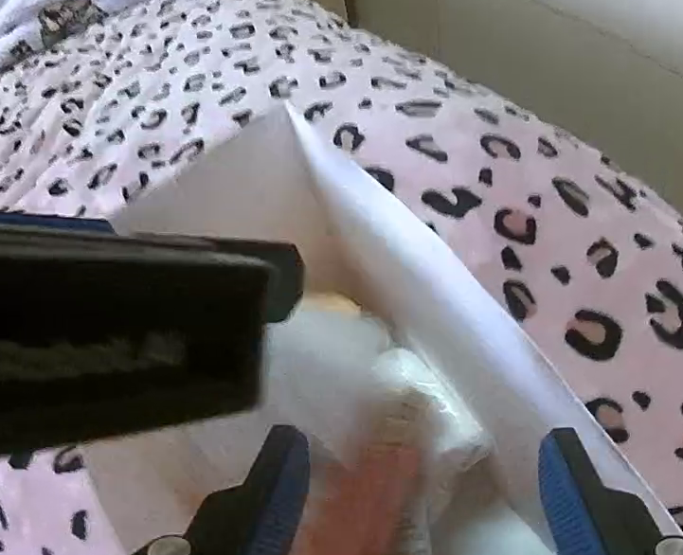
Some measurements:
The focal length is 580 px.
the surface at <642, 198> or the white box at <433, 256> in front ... the white box at <433, 256>
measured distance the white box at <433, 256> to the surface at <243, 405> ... 11 cm
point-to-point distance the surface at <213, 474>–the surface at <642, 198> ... 37 cm
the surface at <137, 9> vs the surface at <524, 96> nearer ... the surface at <137, 9>
